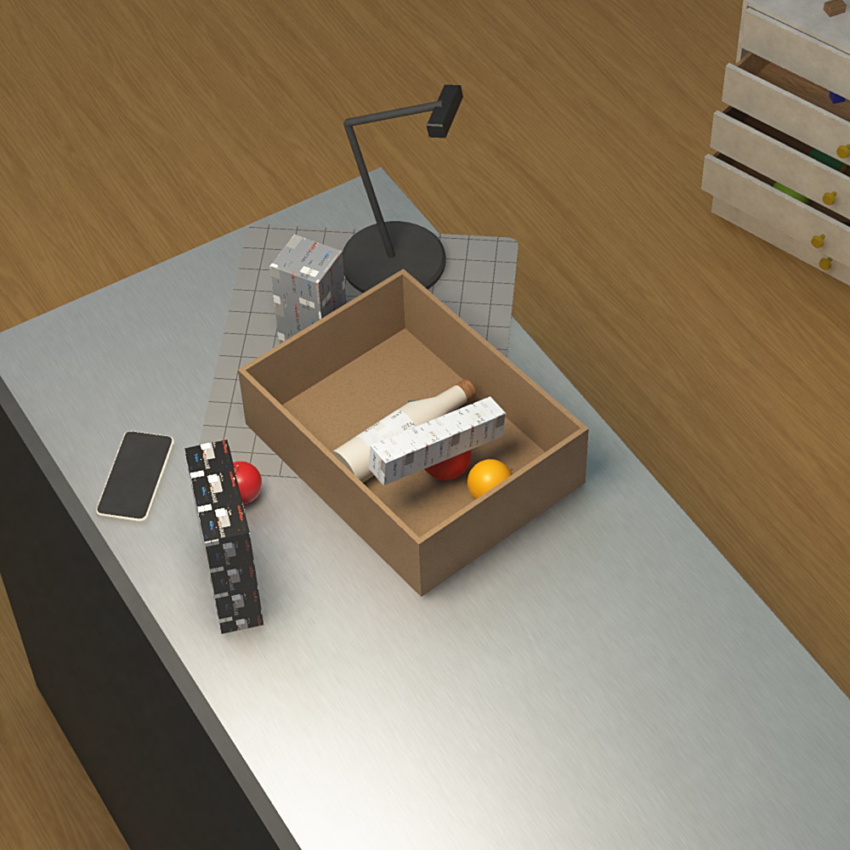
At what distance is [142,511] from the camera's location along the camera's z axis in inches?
110.96

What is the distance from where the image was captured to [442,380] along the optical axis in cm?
296.3

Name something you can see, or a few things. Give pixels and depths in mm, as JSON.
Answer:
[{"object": "phone", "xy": [135, 477], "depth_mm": 2858}]

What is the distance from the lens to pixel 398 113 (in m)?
2.87

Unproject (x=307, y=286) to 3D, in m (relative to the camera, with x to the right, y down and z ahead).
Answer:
(-0.167, -0.197, 2.854)

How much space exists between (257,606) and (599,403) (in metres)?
1.61

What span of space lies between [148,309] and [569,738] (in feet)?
3.20

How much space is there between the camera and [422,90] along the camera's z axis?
4767 millimetres

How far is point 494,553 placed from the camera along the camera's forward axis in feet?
9.08

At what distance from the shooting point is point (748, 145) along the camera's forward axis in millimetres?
4197

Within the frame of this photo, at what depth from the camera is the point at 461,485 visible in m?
2.84

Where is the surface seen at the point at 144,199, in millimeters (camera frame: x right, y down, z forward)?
(-633, -510, 4554)

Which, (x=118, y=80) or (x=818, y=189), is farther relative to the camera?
(x=118, y=80)

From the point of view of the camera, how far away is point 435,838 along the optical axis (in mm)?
2492

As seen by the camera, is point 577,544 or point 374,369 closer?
point 577,544

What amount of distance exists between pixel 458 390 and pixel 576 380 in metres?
1.31

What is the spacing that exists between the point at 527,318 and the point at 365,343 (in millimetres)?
1346

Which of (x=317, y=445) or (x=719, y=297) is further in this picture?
(x=719, y=297)
